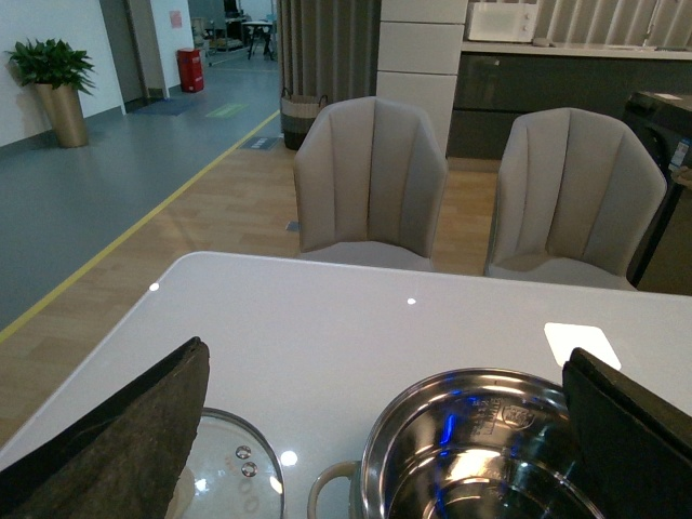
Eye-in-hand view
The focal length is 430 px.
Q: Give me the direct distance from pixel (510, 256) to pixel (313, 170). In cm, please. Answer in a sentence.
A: The real-world distance between pixel (510, 256) and pixel (313, 170) is approximately 70.6 cm.
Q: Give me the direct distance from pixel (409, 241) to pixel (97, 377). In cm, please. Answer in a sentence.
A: The real-world distance between pixel (409, 241) and pixel (97, 377) is approximately 106.5 cm.
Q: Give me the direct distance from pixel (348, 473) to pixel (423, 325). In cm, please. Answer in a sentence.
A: The real-world distance between pixel (348, 473) and pixel (423, 325) is approximately 36.6 cm.
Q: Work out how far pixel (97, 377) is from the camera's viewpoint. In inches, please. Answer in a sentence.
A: From the lens, pixel (97, 377) is about 22.6 in away.
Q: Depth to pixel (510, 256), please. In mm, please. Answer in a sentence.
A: The distance from the camera to pixel (510, 256) is 1423 mm.
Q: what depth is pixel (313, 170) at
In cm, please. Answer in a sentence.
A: Looking through the camera, pixel (313, 170) is about 136.5 cm away.
